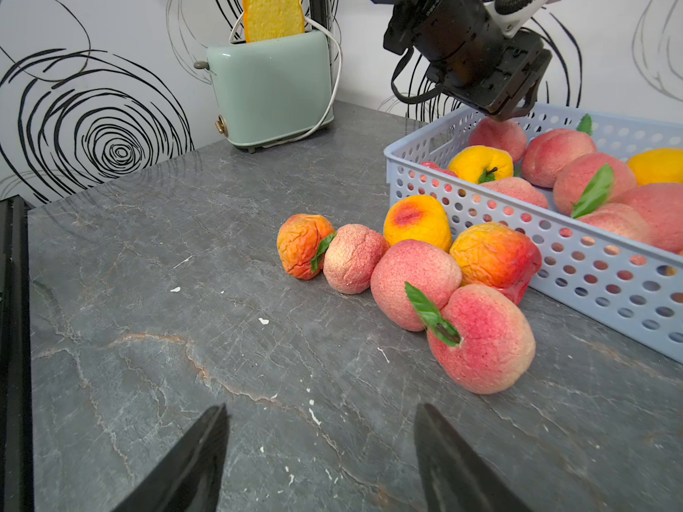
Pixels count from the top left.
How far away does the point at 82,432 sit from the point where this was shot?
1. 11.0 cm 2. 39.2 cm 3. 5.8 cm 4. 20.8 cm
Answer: 4
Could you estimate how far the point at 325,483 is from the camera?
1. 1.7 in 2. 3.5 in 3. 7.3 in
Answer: 3
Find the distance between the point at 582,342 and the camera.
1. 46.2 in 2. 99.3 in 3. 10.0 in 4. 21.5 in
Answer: 3
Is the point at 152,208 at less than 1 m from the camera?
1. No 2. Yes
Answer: 2
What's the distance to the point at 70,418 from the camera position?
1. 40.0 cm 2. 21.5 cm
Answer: 2
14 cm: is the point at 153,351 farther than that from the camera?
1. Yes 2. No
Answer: 1
